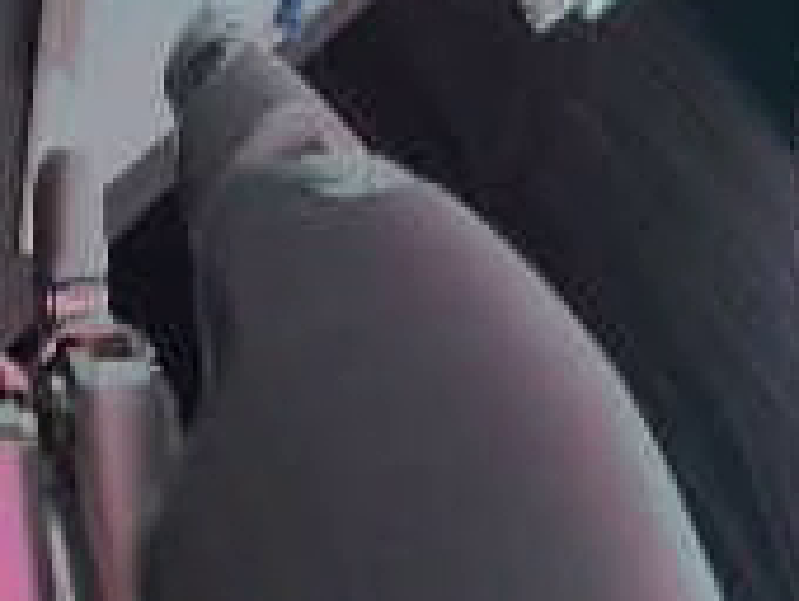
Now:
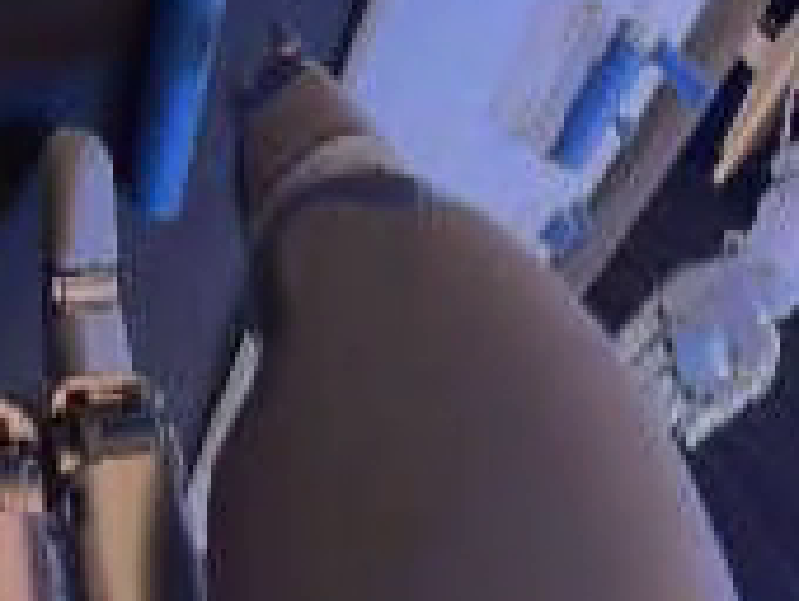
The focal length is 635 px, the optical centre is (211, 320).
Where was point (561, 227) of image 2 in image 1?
out of view
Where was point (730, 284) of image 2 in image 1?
out of view
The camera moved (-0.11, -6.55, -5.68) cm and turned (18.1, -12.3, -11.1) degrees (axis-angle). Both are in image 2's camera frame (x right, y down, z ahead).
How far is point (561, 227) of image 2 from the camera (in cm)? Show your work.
Match in image 1: out of view, so can't triangulate
Depth by eye ~ 39.3 cm
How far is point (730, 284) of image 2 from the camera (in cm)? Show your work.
Match in image 1: out of view, so can't triangulate
Depth by eye ~ 39.9 cm
